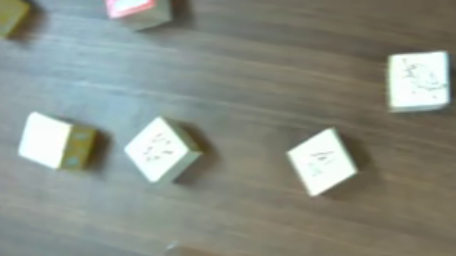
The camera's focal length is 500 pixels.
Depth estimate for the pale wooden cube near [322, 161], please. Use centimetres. 29.8 centimetres
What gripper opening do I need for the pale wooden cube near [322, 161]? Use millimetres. 32 millimetres
